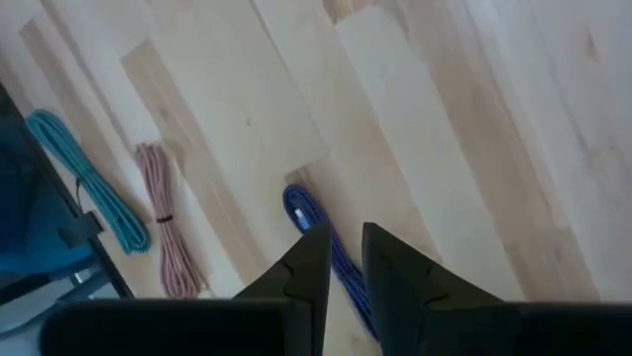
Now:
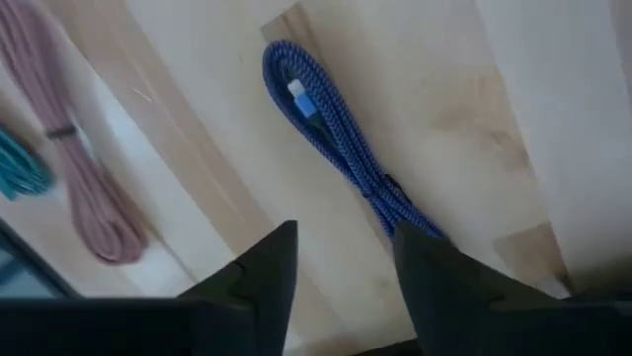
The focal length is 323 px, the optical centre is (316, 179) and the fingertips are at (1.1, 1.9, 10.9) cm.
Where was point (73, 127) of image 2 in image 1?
[171, 216]
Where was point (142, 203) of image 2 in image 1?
[203, 264]
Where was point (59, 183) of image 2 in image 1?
[155, 247]
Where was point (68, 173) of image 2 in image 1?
[163, 242]
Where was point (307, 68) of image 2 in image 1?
[308, 204]
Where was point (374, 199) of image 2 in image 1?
[344, 281]
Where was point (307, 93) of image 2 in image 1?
[305, 217]
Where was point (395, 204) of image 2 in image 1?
[359, 287]
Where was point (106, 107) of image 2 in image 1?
[192, 207]
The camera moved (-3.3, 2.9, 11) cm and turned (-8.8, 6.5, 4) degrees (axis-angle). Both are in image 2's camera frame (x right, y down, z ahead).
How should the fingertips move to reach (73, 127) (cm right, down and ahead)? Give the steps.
Match in image 1: (171, 216)
Lens distortion: small
With the camera's turn undone = (171, 216) rotated by (8.8, -6.5, -4) degrees = (127, 179)
Shift in x = 127 - 73 = 54 px
Pixels from centre = 127 - 316 = -189 px
Depth = (focal length × move right - pixels from centre × move ahead) / shift = (323 × (-3.3) - (-189) × 11) / 54 = (-1065.9 - (-2079)) / 54 = 1013.1 / 54 = 18.8 cm
Right of the camera ≈ -14.3 cm
Down from the camera ≈ -3.1 cm
Offset = (right, down, depth) - fingertips = (-14.3, -3.1, 18.8) - (1.1, 1.9, 10.9) = (-15.4, -5.0, 7.9) cm
Between the fingers? no
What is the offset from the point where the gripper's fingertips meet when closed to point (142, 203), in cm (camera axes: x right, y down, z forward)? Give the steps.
Match in image 1: (203, 264)
Lens distortion: small
With the camera's turn undone = (203, 264) rotated by (8.8, -6.5, -4) degrees = (169, 224)
Shift in x = 169 - 142 = 27 px
Pixels from centre = 169 - 316 = -147 px
Depth = (focal length × move right - pixels from centre × move ahead) / shift = (323 × (-3.3) - (-147) × 11) / 27 = (-1065.9 - (-1617)) / 27 = 551.1 / 27 = 20.4 cm
Right of the camera = (x - centre x) × depth / focal length = (142 - 316) × 20.4 / 323 = -11.0 cm
Down from the camera = (y - centre y) × depth / focal length = (203 - 179) × 20.4 / 323 = 1.5 cm
Offset = (right, down, depth) - fingertips = (-11.0, 1.5, 20.4) - (1.1, 1.9, 10.9) = (-12.1, -0.4, 9.5) cm
Between the fingers? no
